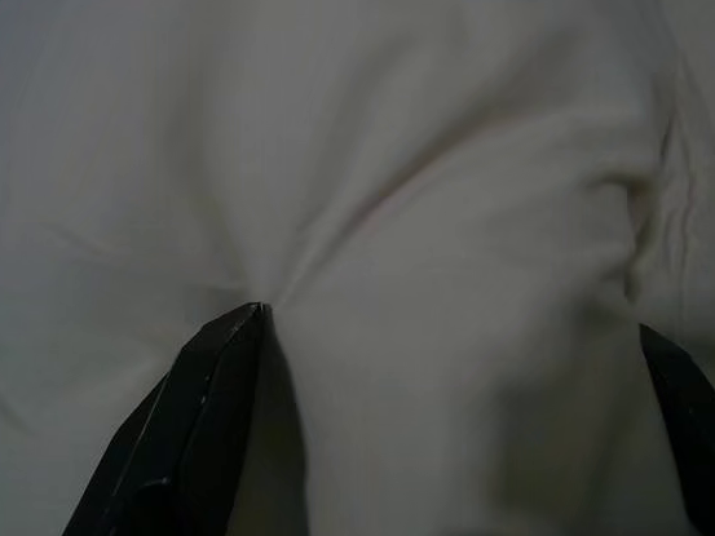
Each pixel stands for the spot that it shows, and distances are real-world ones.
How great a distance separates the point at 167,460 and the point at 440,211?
58 mm

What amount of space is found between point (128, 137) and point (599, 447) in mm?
109

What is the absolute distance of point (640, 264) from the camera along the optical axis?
0.325 ft

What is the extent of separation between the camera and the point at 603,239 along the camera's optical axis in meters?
0.091

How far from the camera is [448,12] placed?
102 millimetres

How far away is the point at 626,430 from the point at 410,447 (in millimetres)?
36

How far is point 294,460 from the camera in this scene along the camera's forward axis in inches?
3.85

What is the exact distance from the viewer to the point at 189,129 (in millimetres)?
114

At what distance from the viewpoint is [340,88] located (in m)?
0.104

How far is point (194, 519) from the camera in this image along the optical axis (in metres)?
0.073

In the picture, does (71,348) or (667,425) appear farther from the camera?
(71,348)

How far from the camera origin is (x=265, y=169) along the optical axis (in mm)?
110

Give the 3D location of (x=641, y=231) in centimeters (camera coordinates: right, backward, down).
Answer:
(5.6, -10.1, -0.7)

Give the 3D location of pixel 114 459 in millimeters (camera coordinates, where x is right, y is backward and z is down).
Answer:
(-33, -73, 26)

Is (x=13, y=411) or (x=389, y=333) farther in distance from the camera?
(x=13, y=411)

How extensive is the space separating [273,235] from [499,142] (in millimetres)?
48

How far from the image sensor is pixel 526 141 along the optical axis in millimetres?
96

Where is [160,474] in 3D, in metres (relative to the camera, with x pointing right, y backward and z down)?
(-0.025, -0.069, 0.027)

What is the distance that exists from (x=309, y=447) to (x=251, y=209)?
4.9cm

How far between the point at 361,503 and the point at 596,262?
0.055 m
